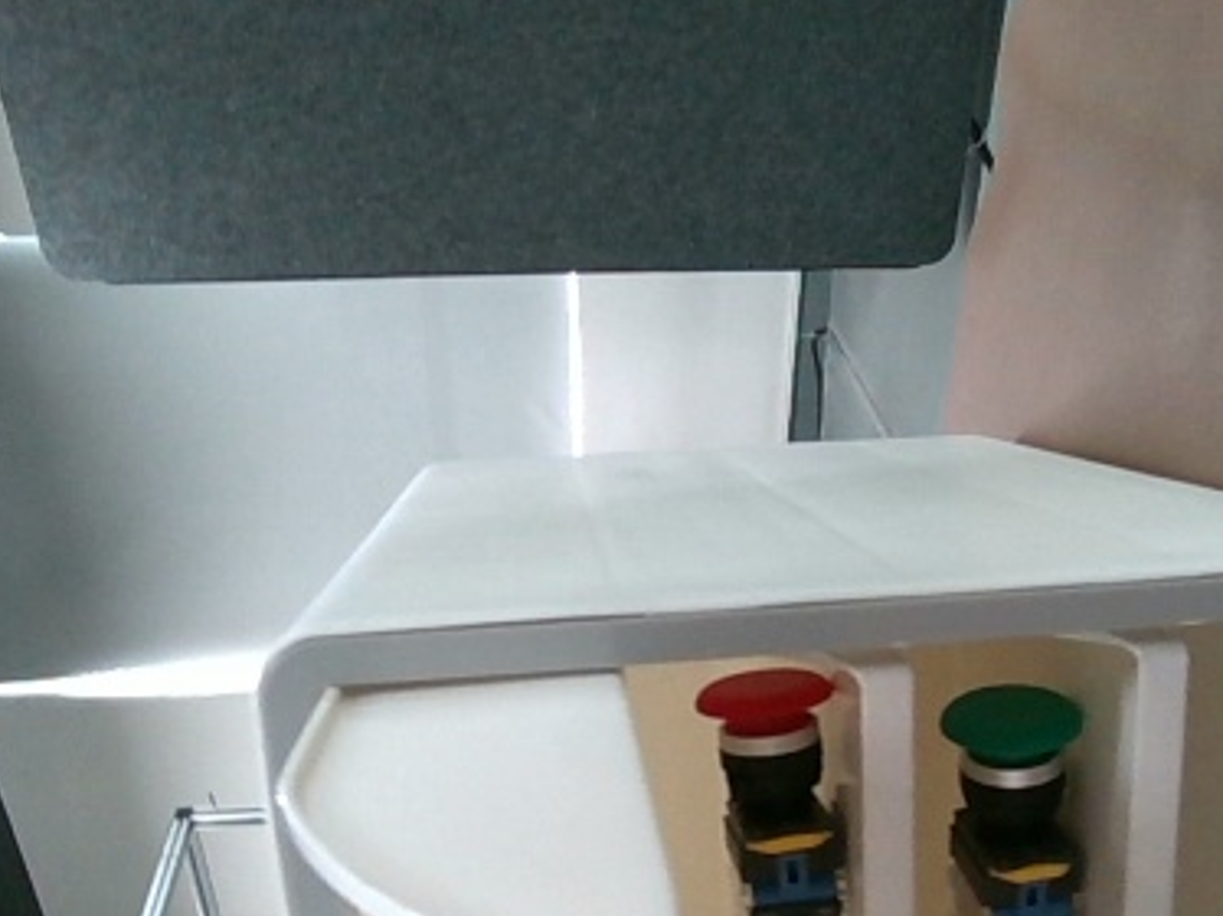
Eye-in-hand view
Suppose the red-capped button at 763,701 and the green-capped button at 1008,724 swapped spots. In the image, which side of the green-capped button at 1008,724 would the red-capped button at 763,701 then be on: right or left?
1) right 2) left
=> 1
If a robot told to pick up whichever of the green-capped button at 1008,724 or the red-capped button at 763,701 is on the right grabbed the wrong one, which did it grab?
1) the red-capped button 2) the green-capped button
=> 1
